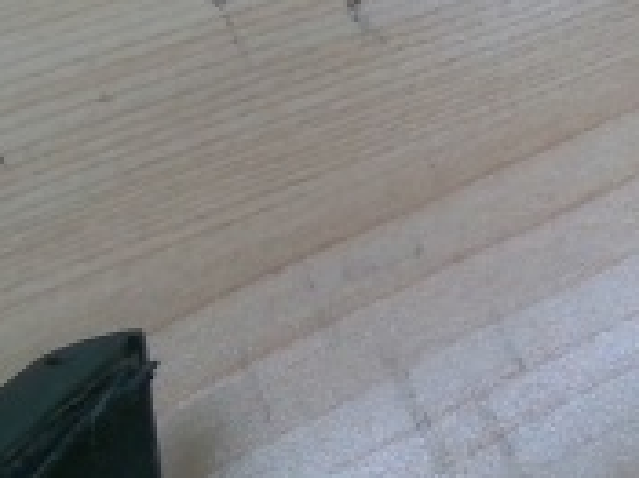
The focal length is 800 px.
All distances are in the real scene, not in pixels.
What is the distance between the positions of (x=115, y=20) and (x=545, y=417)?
0.333ft

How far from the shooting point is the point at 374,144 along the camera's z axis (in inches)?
5.24

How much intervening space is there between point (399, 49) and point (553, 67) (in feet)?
0.088

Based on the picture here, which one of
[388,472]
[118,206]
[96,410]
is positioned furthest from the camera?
[118,206]

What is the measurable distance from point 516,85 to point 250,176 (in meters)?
0.048

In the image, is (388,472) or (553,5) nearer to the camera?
(388,472)

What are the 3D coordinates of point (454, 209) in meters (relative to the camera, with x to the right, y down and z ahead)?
(0.022, -0.005, 0.126)

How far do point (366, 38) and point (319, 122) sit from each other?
0.019 m

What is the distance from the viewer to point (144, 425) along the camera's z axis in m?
0.087

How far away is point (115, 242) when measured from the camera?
12.9 cm

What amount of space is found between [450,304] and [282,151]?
3.8 centimetres

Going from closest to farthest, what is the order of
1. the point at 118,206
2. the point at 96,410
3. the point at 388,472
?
the point at 96,410
the point at 388,472
the point at 118,206

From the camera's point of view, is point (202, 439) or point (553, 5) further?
point (553, 5)

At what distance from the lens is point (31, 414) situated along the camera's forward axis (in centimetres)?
7.3

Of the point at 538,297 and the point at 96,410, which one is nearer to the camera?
the point at 96,410

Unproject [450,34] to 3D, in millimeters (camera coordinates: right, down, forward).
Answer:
(24, -36, 142)

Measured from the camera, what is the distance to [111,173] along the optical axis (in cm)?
13.5

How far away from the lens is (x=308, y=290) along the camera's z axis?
0.401 feet

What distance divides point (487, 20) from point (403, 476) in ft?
0.270

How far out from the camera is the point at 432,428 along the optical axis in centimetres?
11.0

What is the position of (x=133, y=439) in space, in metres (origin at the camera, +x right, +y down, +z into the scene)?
(-0.019, 0.021, 0.085)

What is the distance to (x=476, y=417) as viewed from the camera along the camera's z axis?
0.361 ft

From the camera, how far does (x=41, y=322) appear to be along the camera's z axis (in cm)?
12.4
